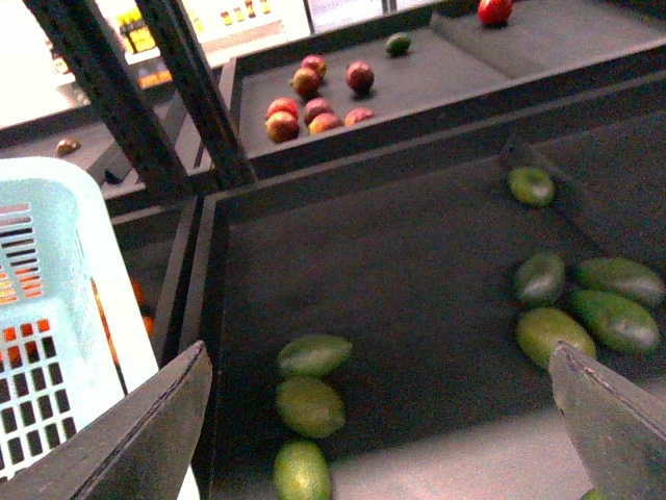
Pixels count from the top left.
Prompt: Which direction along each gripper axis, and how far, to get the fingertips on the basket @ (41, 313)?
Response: 27.8 cm to the left, 16.5 cm down, 22.3 cm forward

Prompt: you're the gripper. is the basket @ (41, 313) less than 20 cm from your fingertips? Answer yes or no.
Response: No

